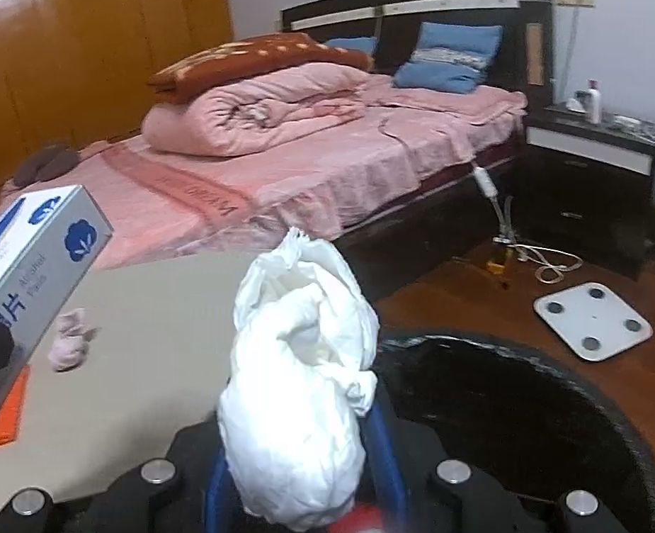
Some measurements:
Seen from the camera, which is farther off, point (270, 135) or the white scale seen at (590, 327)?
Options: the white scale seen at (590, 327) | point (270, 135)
point (270, 135)

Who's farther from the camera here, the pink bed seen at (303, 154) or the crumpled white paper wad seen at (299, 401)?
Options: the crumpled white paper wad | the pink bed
the pink bed

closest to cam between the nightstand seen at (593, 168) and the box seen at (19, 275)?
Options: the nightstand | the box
the box

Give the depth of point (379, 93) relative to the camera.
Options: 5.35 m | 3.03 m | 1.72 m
1.72 m

